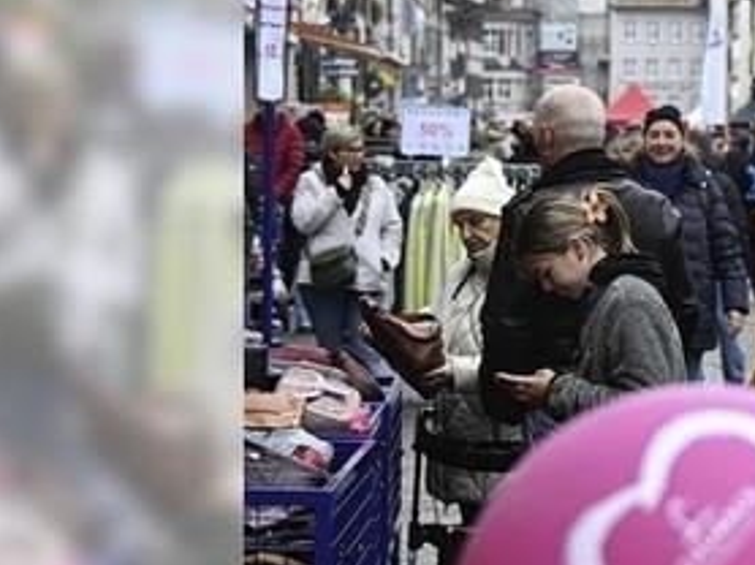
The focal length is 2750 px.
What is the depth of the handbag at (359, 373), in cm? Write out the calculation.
Edges: (334, 350), (379, 401)
Actual size ≈ 18.1 cm
Size in pixels = √((379 − 334)² + (401 − 350)²) = 68 px
Distance = focal length × actual size / size in pixels = 2750 × 18.1 / 68 = 732.0 cm
